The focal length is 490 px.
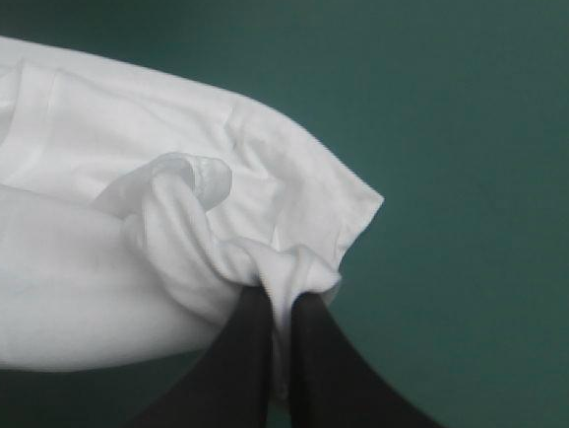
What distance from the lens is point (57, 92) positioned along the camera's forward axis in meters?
0.261

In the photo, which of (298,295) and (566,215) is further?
(566,215)

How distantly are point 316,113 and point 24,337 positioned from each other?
0.711ft

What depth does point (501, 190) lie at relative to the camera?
31.3cm

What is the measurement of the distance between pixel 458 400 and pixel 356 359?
0.231m

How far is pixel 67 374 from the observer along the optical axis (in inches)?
11.14

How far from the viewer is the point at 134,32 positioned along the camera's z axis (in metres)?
0.332

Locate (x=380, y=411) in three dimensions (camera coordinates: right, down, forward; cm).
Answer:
(1.3, 2.8, 7.1)

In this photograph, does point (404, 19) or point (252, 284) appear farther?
point (404, 19)

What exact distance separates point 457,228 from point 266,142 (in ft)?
0.428

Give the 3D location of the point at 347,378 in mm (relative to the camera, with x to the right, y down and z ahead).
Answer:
(10, 26, 80)

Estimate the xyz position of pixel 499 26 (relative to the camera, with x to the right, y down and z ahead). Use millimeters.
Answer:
(149, -130, 339)

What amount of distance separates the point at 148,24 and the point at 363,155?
17.5cm

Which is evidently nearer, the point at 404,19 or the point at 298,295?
the point at 298,295

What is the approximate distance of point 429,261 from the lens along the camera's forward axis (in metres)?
0.303

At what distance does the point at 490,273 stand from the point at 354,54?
0.167 metres

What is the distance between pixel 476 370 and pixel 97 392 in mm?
217

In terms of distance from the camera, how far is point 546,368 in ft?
0.952

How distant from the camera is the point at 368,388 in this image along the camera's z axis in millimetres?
78

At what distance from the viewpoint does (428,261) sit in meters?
0.303

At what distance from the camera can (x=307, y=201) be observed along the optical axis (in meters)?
0.295
